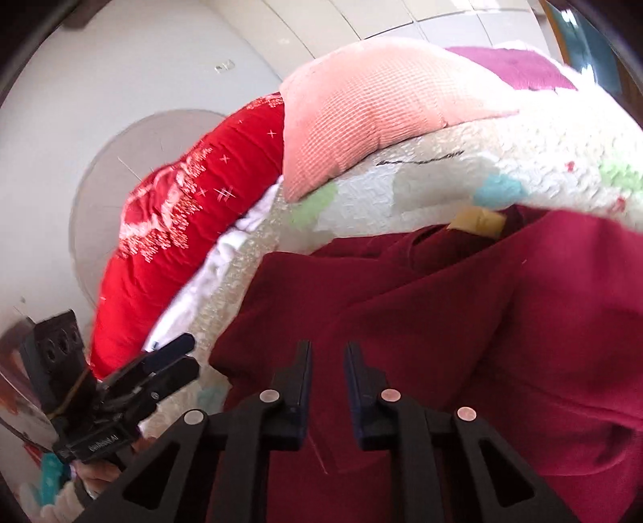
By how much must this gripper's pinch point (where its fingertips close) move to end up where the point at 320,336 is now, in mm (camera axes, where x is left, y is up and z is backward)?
(2, 2, -36)

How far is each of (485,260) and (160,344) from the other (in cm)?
53.4

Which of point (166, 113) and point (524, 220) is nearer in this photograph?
point (524, 220)

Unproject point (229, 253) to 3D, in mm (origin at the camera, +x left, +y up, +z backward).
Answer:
(172, 58, -437)

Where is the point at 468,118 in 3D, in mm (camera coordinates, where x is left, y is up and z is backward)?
(-204, 233, -243)

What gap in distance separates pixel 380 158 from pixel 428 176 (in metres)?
0.098

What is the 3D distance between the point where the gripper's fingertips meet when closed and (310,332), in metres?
0.050

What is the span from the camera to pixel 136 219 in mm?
430

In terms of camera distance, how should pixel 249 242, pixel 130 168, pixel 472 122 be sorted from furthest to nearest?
pixel 130 168, pixel 249 242, pixel 472 122

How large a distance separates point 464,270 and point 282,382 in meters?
0.108

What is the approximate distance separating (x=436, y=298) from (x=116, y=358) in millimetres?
652

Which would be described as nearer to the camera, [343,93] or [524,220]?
[524,220]

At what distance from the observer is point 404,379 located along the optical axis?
0.118 metres

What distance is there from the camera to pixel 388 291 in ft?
0.485

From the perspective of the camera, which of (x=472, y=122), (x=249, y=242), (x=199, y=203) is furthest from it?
(x=199, y=203)

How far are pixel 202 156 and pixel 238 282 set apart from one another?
34.0 cm

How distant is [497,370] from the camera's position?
9.5 centimetres

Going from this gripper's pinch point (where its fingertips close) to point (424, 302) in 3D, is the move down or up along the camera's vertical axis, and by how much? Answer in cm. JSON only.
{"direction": "up", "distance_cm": 2.7}

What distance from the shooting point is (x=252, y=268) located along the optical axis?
33.1cm

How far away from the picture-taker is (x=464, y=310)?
11.3 cm

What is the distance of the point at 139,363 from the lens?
0.560 feet

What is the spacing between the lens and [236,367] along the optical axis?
0.657 feet

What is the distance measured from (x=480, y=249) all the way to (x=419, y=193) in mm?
123

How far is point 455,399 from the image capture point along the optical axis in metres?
0.102

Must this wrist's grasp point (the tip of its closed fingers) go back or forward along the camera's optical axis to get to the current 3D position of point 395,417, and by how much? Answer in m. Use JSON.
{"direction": "back", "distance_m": 0.064}

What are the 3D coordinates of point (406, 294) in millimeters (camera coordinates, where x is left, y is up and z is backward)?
(-48, -5, -135)

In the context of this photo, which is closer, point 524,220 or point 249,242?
point 524,220
